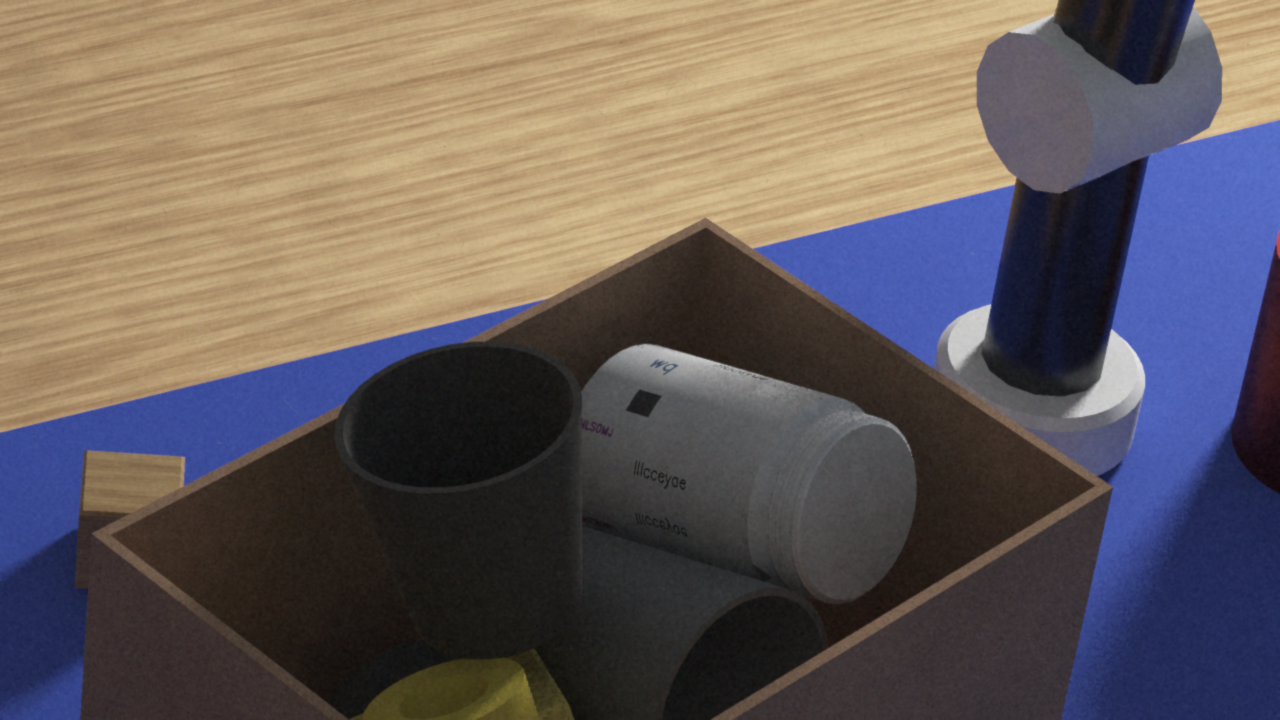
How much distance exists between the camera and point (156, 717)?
5.430ft

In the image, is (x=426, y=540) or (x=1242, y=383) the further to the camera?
(x=1242, y=383)

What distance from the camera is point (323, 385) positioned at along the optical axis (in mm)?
1995

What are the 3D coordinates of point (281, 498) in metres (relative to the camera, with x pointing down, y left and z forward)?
(0.048, 0.125, 1.705)

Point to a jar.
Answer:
[744, 473]

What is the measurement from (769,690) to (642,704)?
80 millimetres

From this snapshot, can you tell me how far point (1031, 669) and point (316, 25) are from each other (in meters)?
2.025

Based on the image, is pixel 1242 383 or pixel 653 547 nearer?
pixel 653 547

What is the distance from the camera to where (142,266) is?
11.286ft

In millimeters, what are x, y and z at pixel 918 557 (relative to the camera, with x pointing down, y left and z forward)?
(73, -103, 1806)

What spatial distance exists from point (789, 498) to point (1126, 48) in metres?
0.281

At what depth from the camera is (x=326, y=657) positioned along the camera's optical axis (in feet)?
5.834

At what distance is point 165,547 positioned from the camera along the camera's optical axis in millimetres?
1668

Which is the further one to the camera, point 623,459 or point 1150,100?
point 1150,100

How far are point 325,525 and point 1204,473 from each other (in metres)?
0.445

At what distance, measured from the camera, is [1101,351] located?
6.521 ft

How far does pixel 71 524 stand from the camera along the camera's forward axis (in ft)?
6.257

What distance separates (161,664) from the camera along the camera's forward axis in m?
1.640
